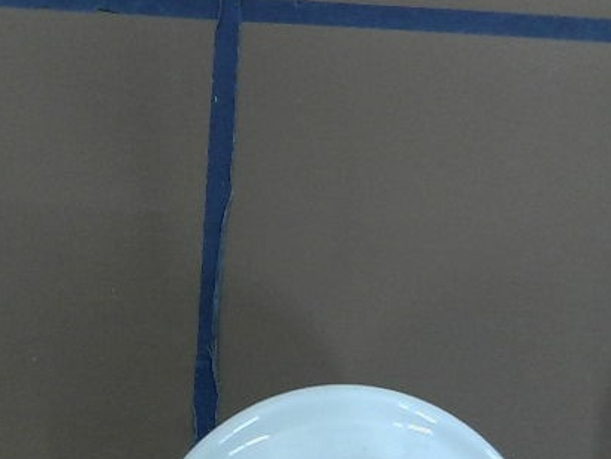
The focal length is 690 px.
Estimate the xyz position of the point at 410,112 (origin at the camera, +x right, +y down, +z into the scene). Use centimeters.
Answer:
(4.0, -4.4, 26.7)

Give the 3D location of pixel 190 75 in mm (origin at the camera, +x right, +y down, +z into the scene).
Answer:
(-44, -58, 266)

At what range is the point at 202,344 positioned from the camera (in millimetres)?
250

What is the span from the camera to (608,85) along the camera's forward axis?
27.2 centimetres

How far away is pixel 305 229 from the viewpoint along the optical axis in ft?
0.849

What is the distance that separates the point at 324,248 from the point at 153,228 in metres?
0.064

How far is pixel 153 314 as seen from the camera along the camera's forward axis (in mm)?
251

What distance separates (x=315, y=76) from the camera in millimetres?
268

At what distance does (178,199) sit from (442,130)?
0.339 feet

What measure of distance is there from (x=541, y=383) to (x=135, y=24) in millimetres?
203

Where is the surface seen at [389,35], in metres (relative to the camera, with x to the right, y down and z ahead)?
(0.032, -0.075, 0.272)

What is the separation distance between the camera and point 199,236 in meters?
0.257

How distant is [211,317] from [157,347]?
0.022m

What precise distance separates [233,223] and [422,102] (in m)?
0.086

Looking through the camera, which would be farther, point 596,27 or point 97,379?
point 596,27

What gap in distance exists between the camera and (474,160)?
265mm

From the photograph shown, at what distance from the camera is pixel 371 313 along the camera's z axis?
0.255 metres

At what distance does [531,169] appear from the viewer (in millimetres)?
266

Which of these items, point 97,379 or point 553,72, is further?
point 553,72

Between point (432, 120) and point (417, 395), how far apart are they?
0.104 metres
